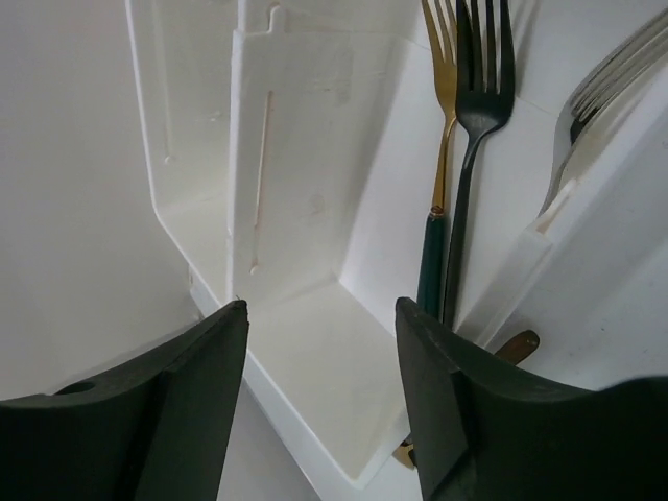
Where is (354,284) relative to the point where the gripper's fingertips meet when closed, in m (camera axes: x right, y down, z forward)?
(0.019, 0.004, 0.166)

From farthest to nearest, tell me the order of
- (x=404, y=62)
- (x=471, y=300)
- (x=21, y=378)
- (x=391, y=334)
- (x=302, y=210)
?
(x=21, y=378) → (x=391, y=334) → (x=302, y=210) → (x=471, y=300) → (x=404, y=62)

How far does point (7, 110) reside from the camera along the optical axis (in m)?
0.379

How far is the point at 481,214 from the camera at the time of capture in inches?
8.16

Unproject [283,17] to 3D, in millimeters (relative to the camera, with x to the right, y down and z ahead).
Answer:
(-21, -95, 165)

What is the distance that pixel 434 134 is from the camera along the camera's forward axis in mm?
214

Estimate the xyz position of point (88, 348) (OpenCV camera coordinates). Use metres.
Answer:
(-0.404, 0.154, 0.666)

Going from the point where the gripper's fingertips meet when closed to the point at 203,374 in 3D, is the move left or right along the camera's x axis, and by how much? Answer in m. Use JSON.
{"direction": "left", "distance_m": 0.027}

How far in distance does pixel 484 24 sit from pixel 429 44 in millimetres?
32

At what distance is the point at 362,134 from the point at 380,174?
0.029m

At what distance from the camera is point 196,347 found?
0.097m

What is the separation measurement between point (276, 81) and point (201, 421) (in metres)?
0.144

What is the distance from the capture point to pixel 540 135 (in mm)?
174

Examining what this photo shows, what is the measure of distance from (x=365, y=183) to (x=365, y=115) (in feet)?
0.158

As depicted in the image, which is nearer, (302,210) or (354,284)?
(302,210)

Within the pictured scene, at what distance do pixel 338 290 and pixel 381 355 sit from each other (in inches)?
2.43

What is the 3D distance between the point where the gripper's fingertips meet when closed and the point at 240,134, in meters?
0.094

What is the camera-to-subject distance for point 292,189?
9.36 inches

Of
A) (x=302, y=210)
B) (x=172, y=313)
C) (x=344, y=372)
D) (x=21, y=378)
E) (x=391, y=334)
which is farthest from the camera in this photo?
(x=172, y=313)

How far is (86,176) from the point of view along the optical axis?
46.9 centimetres

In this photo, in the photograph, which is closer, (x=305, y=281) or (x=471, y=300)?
(x=471, y=300)

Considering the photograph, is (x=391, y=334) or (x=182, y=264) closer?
(x=391, y=334)

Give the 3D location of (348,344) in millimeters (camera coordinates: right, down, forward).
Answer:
(9, 65, 294)

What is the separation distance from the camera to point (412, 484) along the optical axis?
0.363 meters

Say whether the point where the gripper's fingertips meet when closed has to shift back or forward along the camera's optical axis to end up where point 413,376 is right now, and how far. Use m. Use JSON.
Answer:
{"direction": "back", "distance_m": 0.035}

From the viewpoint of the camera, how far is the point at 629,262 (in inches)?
6.61

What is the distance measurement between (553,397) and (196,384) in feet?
0.240
